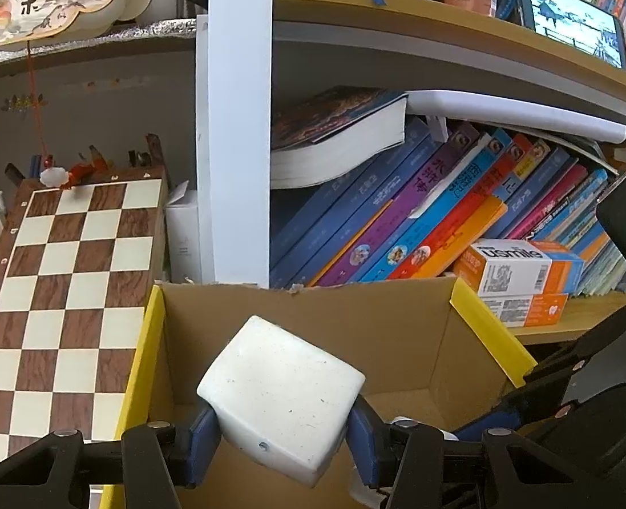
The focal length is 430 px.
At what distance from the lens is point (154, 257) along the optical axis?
0.994ft

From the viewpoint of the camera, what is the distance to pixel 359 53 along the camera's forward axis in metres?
0.515

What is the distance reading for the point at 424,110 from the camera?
0.304 m

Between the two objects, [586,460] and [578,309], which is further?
[578,309]

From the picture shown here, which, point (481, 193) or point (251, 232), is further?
point (481, 193)

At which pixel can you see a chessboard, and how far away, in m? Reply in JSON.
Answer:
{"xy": [68, 308], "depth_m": 0.264}

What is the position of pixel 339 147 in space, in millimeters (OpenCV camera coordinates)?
(21, -83, 324)

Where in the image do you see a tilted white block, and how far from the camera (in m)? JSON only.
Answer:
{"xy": [282, 399], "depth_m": 0.132}

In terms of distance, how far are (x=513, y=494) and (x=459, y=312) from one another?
269 mm

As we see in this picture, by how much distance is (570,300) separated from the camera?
48.1 centimetres

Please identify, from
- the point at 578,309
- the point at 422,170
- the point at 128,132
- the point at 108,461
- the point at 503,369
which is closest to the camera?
the point at 108,461

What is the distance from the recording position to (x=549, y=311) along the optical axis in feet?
1.366

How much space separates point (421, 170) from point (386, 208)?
2.02 inches

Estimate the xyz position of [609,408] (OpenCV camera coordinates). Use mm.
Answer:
(98, 46, 108)

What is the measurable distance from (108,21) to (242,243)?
0.189 metres

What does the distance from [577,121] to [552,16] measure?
0.132 metres

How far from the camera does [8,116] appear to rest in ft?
1.537

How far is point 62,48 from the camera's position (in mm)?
268

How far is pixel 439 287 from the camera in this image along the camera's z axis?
0.328m
